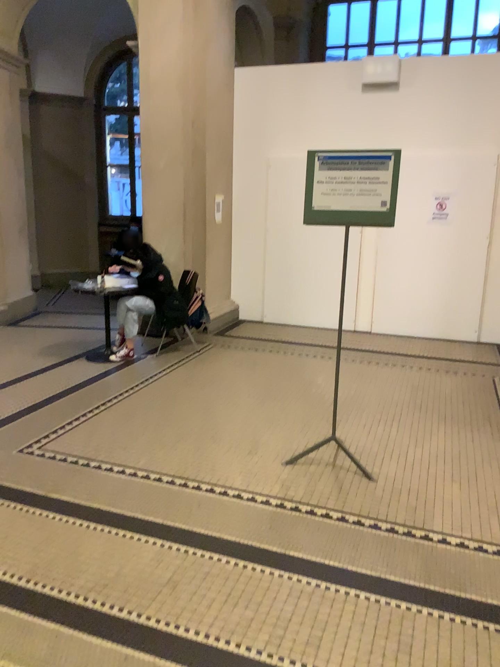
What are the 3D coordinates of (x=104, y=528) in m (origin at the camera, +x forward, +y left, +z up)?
(2.60, 0.68, -0.95)

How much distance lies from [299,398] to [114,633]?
2.69m

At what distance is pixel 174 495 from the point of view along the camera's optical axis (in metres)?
2.93

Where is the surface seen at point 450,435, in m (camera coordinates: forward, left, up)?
(3.79, -1.38, -0.75)

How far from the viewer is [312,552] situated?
2.49 m

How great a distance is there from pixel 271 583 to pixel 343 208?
75.5 inches

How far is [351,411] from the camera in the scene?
166 inches

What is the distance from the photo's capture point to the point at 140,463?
3.27 m

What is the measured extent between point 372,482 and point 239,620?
131 cm

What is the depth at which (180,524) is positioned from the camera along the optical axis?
105 inches

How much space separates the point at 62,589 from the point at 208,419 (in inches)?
74.3

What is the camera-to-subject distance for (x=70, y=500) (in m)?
2.84

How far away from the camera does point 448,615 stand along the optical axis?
6.91 ft

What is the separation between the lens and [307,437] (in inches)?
147

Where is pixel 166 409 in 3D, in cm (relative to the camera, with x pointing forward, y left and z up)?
(417, 62, -63)

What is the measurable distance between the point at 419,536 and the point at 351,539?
33 centimetres

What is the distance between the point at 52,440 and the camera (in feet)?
11.7

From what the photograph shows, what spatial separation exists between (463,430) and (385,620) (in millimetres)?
2098
